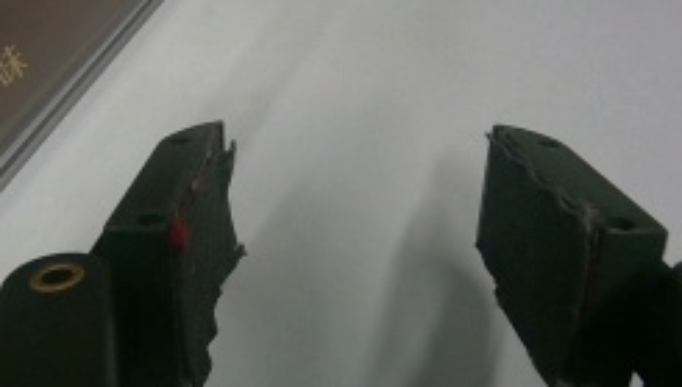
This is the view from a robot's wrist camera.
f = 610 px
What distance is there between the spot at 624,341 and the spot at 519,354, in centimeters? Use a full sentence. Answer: The distance of the spot at 624,341 from the spot at 519,354 is about 4.3 cm.
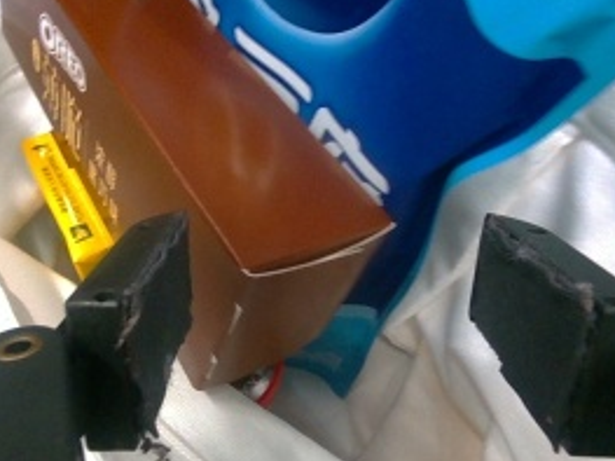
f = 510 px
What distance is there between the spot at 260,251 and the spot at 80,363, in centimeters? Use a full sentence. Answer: The distance of the spot at 260,251 from the spot at 80,363 is about 5.2 cm.
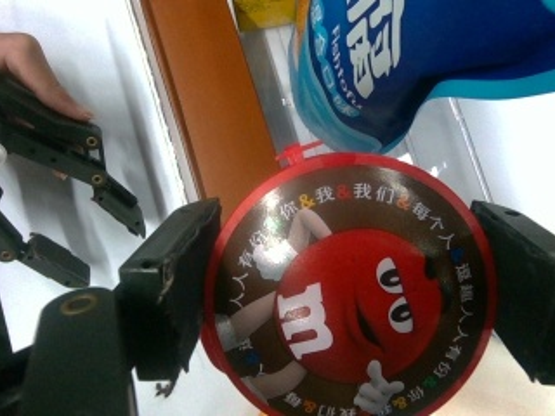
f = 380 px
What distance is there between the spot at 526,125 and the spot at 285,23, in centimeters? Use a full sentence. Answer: The distance of the spot at 526,125 from the spot at 285,23 is about 19.7 cm.
